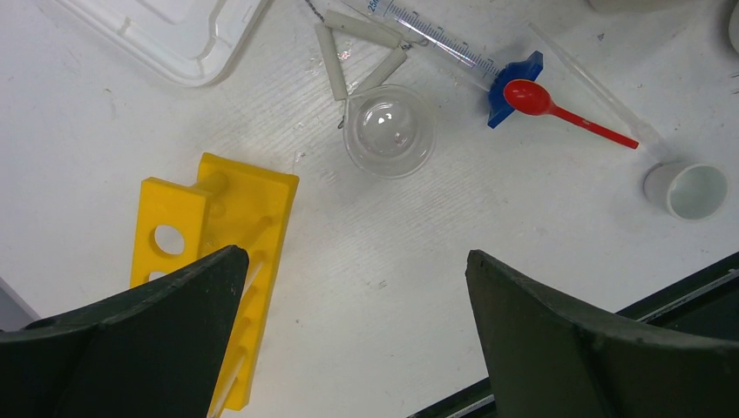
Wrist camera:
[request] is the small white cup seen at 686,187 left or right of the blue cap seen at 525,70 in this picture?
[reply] right
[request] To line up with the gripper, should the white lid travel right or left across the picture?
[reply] right
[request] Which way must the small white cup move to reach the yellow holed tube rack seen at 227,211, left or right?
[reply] left
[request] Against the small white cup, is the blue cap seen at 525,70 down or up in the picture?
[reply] up
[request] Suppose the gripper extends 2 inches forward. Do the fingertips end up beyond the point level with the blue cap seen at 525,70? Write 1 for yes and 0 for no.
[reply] 0
